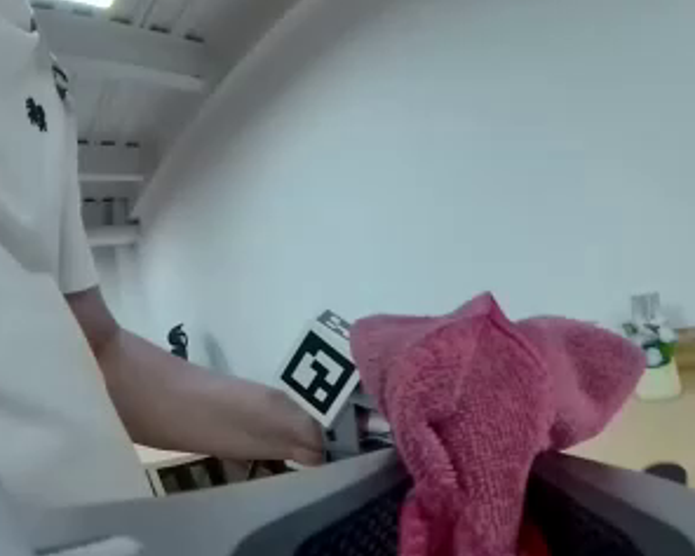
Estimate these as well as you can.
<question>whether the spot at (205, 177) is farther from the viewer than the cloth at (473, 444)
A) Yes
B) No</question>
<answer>A</answer>
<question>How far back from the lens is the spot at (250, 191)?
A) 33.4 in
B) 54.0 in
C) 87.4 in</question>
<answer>C</answer>
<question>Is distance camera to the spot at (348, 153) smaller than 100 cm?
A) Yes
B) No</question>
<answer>B</answer>
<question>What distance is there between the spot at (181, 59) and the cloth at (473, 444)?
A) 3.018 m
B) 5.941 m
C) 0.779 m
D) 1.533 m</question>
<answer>A</answer>
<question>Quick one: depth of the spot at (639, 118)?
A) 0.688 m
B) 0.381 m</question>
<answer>A</answer>
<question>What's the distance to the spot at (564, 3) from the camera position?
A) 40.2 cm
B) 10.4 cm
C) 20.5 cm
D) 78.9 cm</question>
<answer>D</answer>
